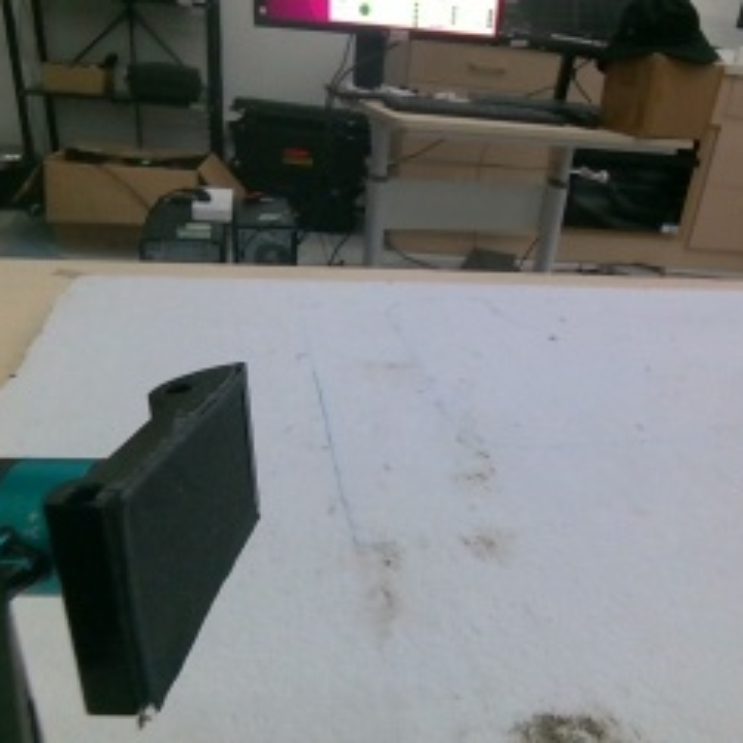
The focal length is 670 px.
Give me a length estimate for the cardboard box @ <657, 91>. I make the cardboard box @ <657, 91> about 28 cm.
